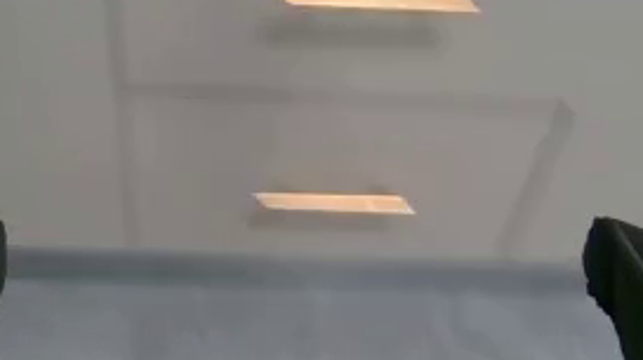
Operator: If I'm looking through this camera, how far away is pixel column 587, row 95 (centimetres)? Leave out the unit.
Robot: 69.6
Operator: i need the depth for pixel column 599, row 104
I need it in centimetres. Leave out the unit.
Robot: 70.5
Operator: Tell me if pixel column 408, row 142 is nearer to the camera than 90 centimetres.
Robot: yep
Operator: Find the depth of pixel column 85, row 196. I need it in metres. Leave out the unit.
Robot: 0.726
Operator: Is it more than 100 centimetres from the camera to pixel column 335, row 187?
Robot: nope
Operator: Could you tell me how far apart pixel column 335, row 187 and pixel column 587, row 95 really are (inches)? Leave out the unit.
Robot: 9.1
